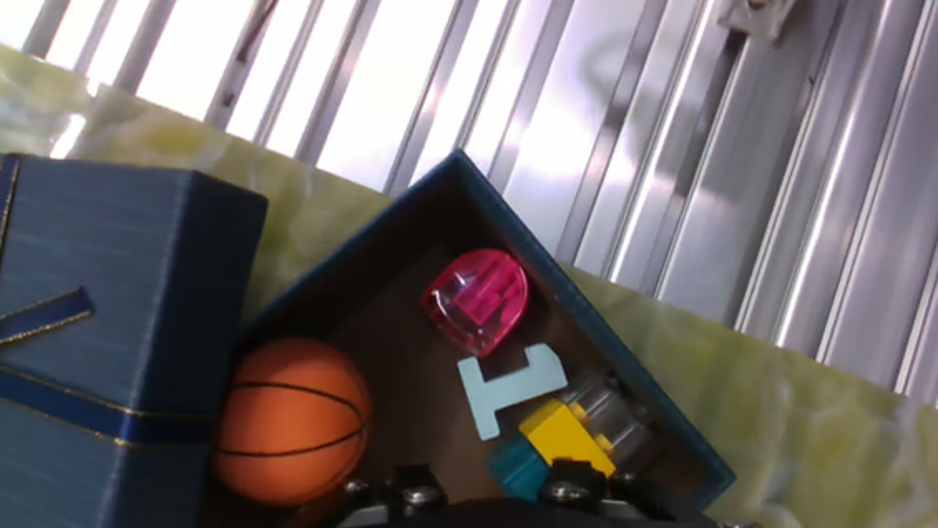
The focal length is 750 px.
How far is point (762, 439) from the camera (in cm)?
32.7
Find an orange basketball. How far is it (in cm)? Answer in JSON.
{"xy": [293, 439], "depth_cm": 25.3}
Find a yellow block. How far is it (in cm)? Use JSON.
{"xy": [561, 440], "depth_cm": 28.9}
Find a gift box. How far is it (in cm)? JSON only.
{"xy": [115, 246], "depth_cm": 22.2}
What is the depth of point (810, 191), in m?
0.340
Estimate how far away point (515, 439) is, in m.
0.304
